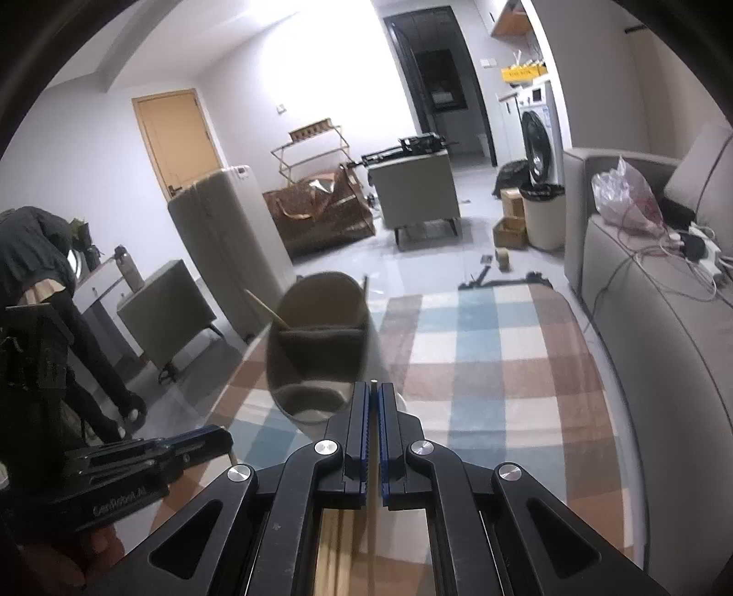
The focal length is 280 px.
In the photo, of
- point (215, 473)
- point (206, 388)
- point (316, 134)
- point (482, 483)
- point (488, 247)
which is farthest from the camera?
point (316, 134)

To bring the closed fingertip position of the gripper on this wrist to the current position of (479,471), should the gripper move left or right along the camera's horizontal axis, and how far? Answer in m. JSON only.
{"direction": "right", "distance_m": 0.030}

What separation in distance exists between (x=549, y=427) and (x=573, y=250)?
790 millimetres

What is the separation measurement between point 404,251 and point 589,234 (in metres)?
1.056

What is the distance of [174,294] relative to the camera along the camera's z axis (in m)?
1.097

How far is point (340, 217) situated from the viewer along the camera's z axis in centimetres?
178.2

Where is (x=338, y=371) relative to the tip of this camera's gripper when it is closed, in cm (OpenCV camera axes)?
(-3.5, 1.3, 13.2)

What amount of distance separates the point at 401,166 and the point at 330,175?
671mm

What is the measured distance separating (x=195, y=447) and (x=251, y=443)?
0.790ft

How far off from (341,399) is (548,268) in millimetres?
1151

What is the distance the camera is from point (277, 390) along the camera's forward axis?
250 millimetres

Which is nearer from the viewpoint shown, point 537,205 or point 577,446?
point 577,446

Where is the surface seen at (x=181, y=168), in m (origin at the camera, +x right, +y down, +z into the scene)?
(-1.905, -1.478, 2.012)

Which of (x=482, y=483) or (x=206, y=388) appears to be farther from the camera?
(x=206, y=388)

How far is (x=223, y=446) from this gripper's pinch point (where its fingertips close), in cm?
11.5

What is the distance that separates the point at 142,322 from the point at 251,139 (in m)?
2.358

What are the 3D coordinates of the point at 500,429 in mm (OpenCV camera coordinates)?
(137, 121, 269)

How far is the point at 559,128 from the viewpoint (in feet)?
3.095

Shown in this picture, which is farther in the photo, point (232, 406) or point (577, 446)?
point (232, 406)

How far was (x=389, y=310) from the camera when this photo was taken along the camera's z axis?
0.505 meters

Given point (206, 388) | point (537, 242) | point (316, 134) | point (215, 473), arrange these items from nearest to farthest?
point (215, 473)
point (206, 388)
point (537, 242)
point (316, 134)

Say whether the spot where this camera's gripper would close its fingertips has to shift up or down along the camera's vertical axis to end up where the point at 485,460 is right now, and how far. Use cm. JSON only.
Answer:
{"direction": "down", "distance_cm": 10.9}

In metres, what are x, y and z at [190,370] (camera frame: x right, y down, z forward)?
(-0.955, 0.269, 1.224)

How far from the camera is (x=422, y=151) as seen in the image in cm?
131.6

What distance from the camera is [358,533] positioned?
219 mm

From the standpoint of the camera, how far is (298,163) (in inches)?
91.43

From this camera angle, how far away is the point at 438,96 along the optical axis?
349.0 cm
